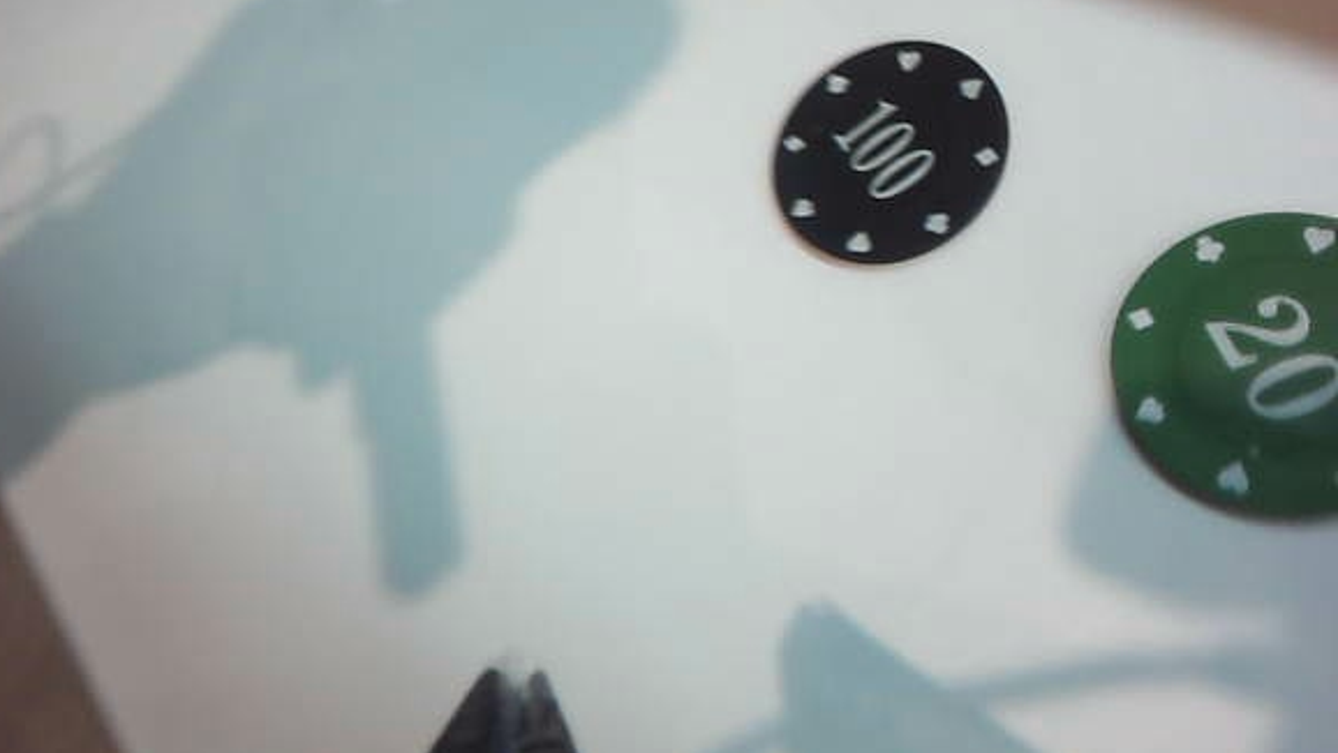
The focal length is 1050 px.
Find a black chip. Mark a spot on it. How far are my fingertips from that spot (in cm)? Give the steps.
Where the fingertips would meet: at (513, 673), depth ≈ 9.6 cm
Black chip: at (893, 151), depth ≈ 17.1 cm
Ahead = object depth - fingertip depth = 17.1 - 9.6 = 7.5 cm
Right of the fingertips ≈ 5.5 cm
Down from the fingertips ≈ -5.6 cm
Distance = √(ahead² + right² + down²) = √(7.5² + 5.5² + (-5.6)²) = 10.9 cm
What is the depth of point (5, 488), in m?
0.284
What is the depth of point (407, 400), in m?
0.214
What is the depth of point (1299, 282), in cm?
13.5
